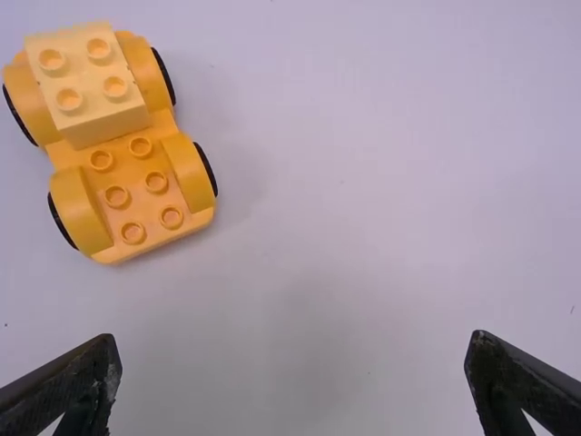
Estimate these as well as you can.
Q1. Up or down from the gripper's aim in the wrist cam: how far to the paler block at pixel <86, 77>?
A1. 6.4 cm up

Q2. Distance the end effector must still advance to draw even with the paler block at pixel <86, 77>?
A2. 6.9 cm

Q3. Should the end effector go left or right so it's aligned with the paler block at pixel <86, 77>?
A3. Left

